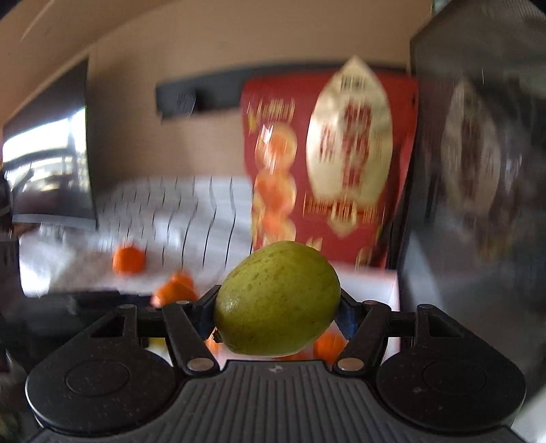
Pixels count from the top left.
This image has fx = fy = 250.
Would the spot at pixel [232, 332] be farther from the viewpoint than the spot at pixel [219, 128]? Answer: No
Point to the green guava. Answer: [276, 298]
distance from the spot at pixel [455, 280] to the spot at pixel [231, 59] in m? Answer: 0.506 m
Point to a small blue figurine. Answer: Not in the image
